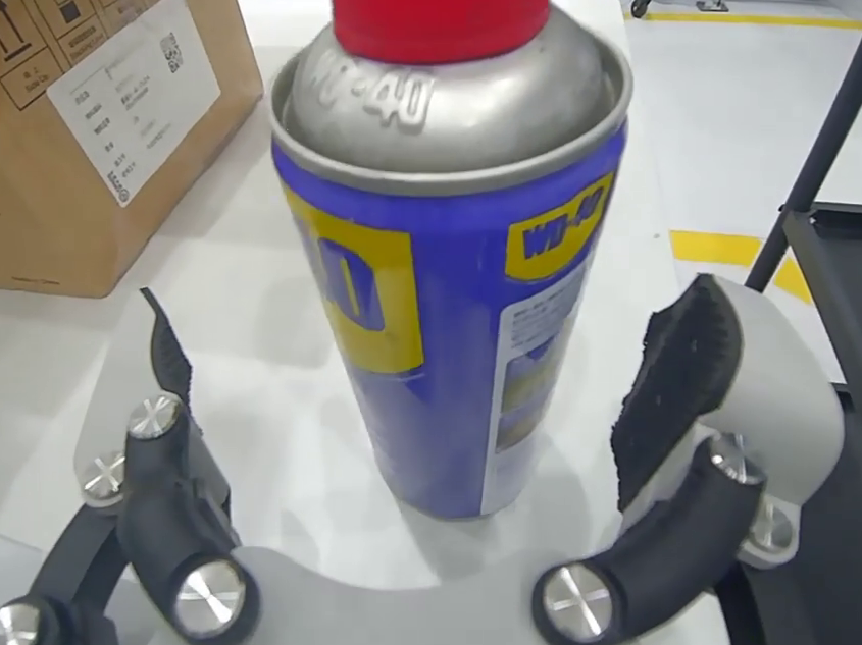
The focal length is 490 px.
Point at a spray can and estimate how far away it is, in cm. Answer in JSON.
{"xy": [449, 129], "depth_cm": 6.5}
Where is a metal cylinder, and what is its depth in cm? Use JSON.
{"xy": [449, 197], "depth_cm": 6.7}
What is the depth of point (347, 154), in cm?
7.0
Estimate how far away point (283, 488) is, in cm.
18.8
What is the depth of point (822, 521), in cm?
63.8
